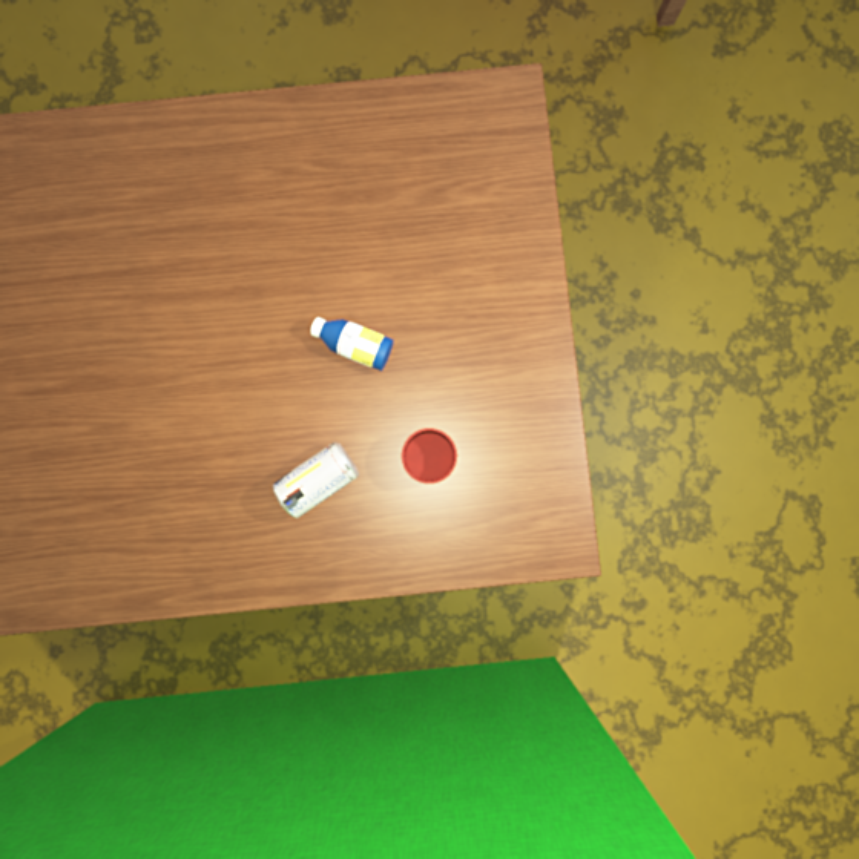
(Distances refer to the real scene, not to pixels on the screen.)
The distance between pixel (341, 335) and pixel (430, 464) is 24.8 centimeters.
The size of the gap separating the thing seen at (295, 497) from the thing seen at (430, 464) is 7.1 centimeters.
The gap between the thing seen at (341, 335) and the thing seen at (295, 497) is 13.1 centimeters.
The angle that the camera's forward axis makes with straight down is 4 degrees.
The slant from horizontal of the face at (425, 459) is 0 degrees.
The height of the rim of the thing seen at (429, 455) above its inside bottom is 5.7 centimeters.
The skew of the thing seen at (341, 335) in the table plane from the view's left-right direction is 22 degrees.
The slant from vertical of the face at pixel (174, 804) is 0 degrees.
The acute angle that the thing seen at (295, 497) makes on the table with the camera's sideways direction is 34 degrees.
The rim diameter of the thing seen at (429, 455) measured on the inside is 7.8 centimeters.
